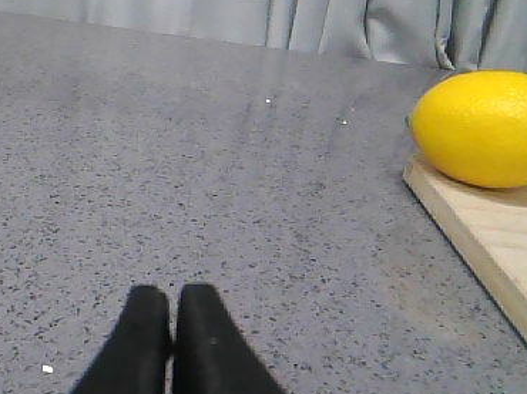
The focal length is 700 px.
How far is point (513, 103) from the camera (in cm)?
37.8
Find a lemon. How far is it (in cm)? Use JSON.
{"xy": [494, 128], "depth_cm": 37.8}
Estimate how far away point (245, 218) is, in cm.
37.7
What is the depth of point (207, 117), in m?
0.53
